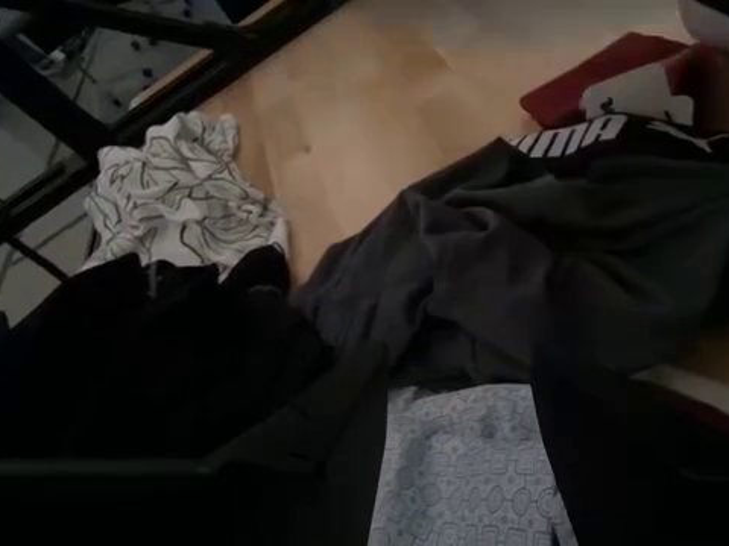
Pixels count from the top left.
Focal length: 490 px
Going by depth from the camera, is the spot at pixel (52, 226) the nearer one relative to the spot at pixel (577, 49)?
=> no
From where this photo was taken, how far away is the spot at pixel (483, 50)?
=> The camera is separated from the spot at pixel (483, 50) by 376 millimeters.
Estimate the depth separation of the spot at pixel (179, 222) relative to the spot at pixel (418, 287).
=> Compared with the spot at pixel (418, 287), the spot at pixel (179, 222) is farther from the lens by 166 millimeters.
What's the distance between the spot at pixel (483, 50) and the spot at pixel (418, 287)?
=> The estimated distance from the spot at pixel (418, 287) to the spot at pixel (483, 50) is 266 millimeters.
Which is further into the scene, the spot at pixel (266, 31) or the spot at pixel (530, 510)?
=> Between the spot at pixel (530, 510) and the spot at pixel (266, 31), the one that lies farther from the camera is the spot at pixel (266, 31).
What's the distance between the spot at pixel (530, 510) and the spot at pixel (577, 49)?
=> The real-world distance between the spot at pixel (530, 510) and the spot at pixel (577, 49) is approximately 307 millimeters.
